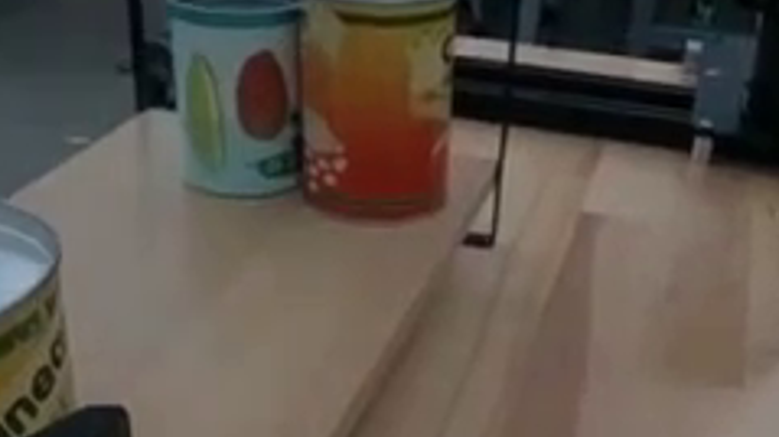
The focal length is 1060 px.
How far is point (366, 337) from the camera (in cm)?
38.2
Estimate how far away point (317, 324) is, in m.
0.39
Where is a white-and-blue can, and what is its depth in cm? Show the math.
Position in the image: (236, 14)
Opposite edges: (177, 86), (298, 86)
Size in the image = 298 - 177 = 121 px
True size ≈ 5.3 cm
Distance from the camera = focal length * true size / size in the image = 1060 * 5.3 / 121 = 46.4 cm
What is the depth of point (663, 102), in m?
0.70
